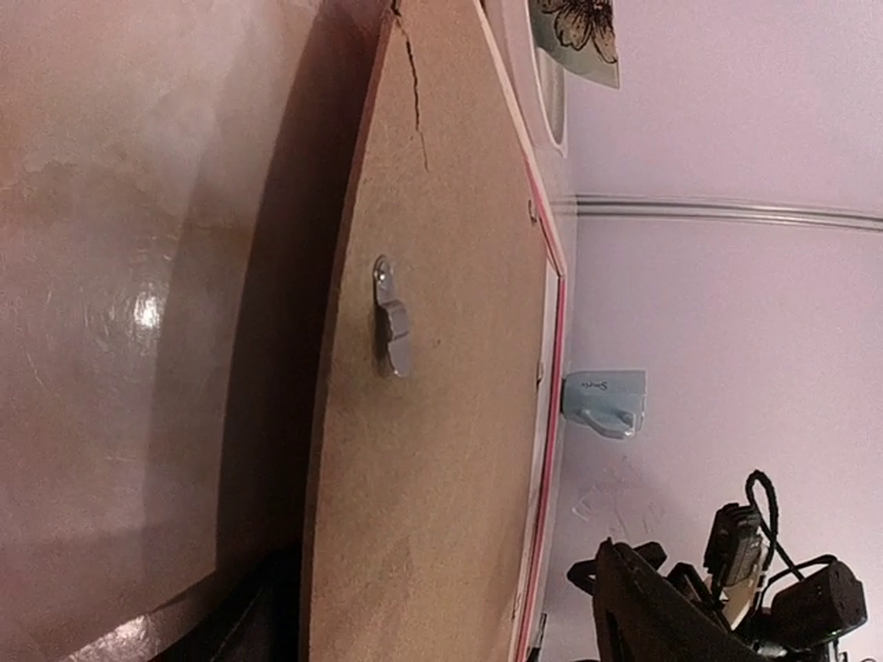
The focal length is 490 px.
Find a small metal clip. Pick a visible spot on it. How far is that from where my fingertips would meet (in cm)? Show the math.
Where the fingertips would meet: pixel (448, 572), depth: about 9.4 cm
Small metal clip: pixel (393, 324), depth: about 10.9 cm
Ahead = object depth - fingertip depth = 10.9 - 9.4 = 1.5 cm
Right of the fingertips: about -1.2 cm
Down from the fingertips: about -5.2 cm
Total distance = sqrt(ahead^2 + right^2 + down^2) = sqrt(1.5^2 + (-1.2)^2 + (-5.2)^2) = 5.5 cm
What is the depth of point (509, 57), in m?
0.23
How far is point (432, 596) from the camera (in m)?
0.15
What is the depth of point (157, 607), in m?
0.07
